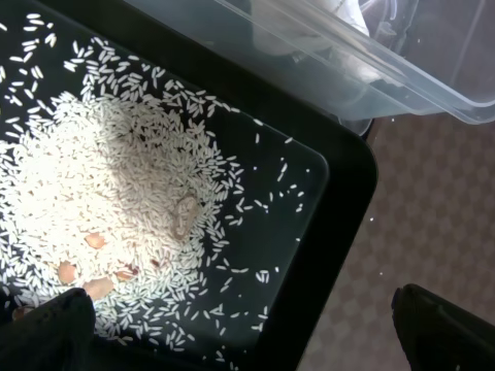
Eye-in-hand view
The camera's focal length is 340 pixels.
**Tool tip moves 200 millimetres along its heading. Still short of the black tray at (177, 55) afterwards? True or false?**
False

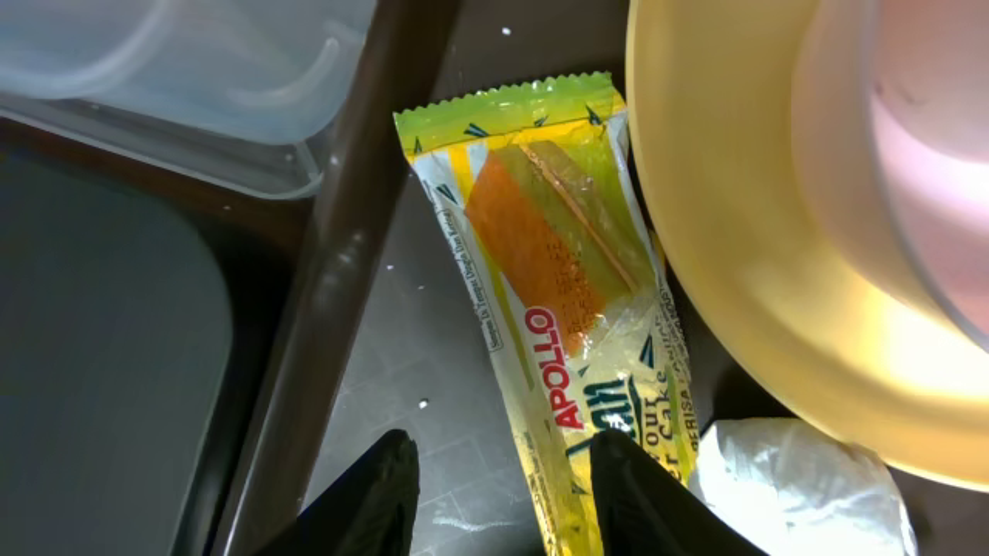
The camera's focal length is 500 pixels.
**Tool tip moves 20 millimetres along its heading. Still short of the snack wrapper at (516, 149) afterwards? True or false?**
True

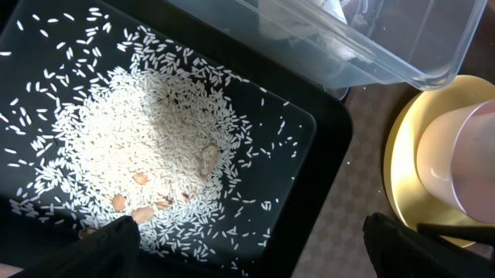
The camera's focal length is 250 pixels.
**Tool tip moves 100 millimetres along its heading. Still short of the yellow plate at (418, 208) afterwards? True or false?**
True

